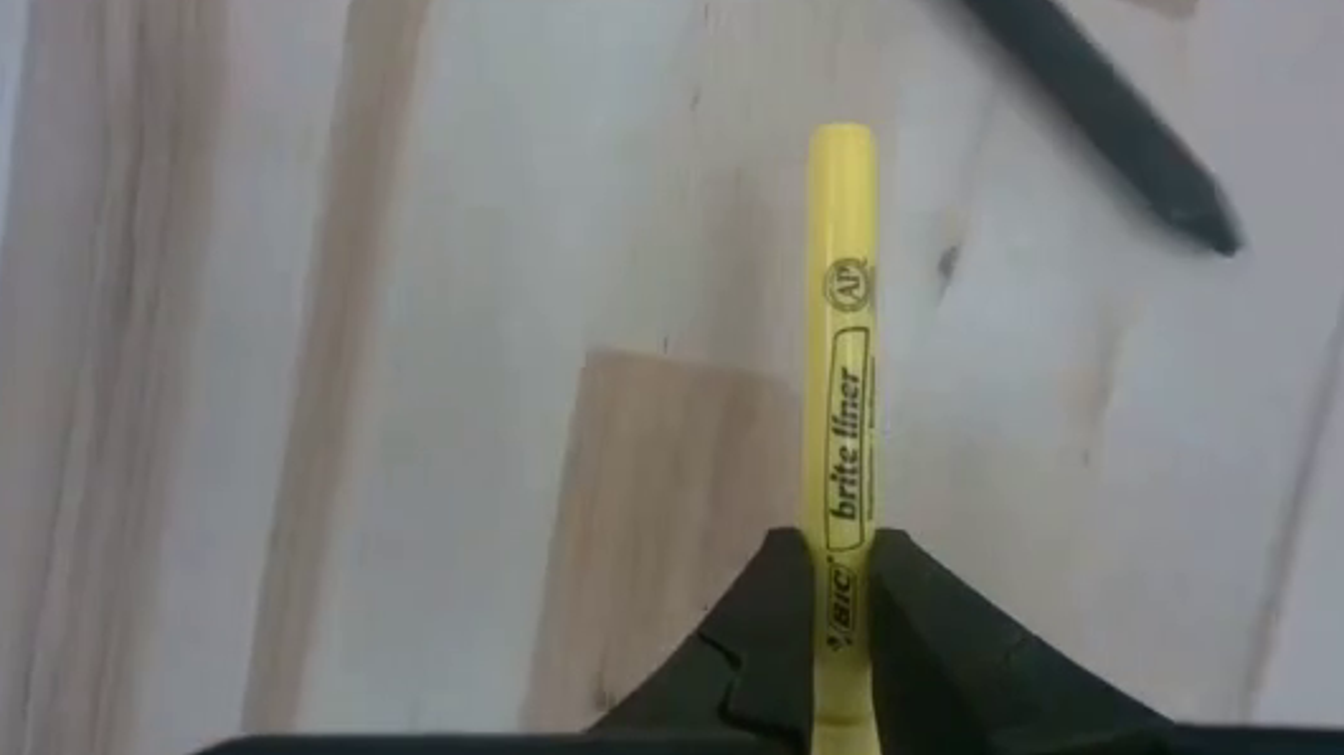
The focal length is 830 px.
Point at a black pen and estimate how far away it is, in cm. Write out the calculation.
Position in the image: (1180, 191)
Opposite edges: (1069, 117), (1116, 74)
Span in the image = √((1116 - 1069)² + (117 - 74)²) = 64 px
Real span ≈ 1.1 cm
Distance = focal length · real span / span in the image = 830 · 1.1 / 64 = 14.3 cm
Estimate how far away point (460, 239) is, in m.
0.130
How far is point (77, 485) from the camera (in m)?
0.127
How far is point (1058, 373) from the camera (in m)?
0.143
